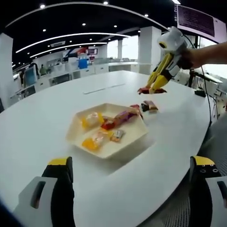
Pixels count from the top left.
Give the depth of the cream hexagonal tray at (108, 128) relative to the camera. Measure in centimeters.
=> About 27.1 centimeters.
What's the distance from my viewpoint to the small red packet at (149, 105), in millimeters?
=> About 353 millimeters.
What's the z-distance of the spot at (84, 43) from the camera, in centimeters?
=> About 548.6 centimeters.
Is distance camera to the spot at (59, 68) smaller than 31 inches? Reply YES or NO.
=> NO.
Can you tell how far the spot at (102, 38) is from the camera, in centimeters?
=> About 539.6 centimeters.
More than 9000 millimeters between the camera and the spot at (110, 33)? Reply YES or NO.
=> NO.
